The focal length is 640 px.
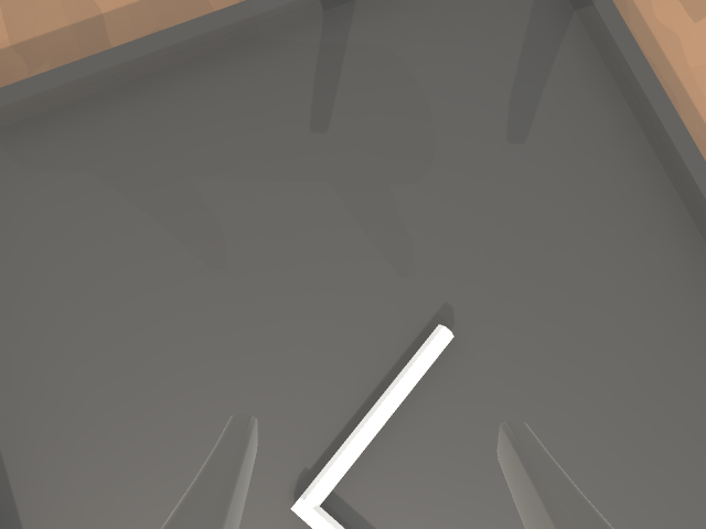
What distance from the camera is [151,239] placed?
22.2cm

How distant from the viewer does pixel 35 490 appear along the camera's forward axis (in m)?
0.20

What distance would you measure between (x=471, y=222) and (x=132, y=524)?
14.8 centimetres

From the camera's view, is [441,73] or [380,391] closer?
[380,391]

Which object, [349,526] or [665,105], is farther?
[665,105]

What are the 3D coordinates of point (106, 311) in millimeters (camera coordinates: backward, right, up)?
(-216, -83, -16)

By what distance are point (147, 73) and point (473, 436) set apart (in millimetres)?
172

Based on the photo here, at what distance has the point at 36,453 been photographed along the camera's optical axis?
0.20 metres

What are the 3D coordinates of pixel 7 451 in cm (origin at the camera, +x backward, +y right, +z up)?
(-20.5, -11.0, -6.0)

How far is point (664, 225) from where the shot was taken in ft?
0.74

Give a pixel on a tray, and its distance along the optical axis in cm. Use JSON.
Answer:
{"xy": [338, 252], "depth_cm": 22.1}

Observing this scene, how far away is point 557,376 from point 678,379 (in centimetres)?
4.0

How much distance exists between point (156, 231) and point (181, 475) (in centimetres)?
8.2

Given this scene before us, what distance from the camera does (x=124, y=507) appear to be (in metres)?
0.20

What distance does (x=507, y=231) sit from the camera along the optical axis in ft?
0.73

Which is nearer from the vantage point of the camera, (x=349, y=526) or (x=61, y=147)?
(x=349, y=526)

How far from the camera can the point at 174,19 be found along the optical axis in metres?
0.24

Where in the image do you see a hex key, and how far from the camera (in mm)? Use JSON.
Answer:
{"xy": [367, 432], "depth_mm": 202}

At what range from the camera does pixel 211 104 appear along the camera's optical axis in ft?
0.77
